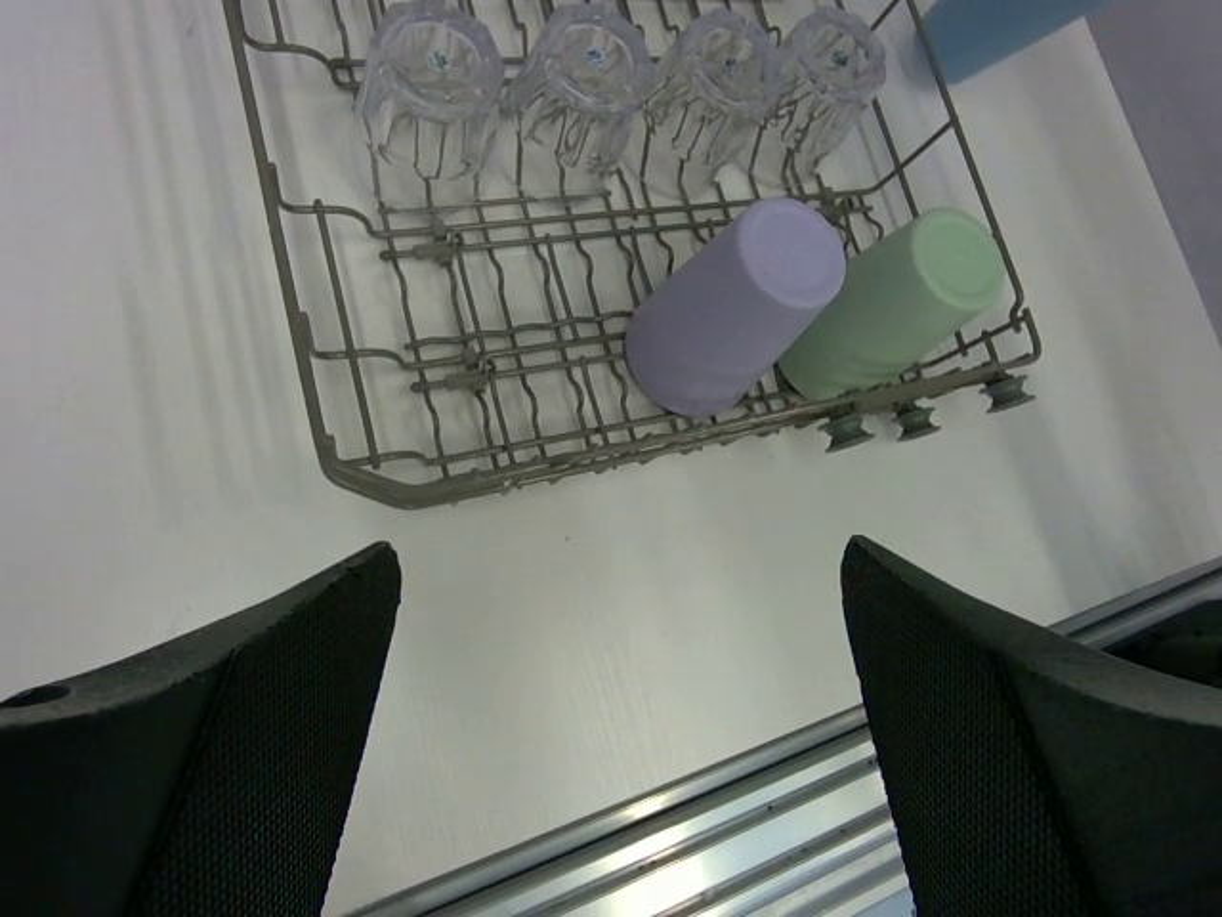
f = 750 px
- What would the light green plastic tumbler measure tip to tip (inches)?
- Around 5.7 inches
- Which one is closer up, the light green plastic tumbler or the dish rack?
- The light green plastic tumbler
- Width across the light green plastic tumbler, please. Give it in inches.
- Around 2.7 inches
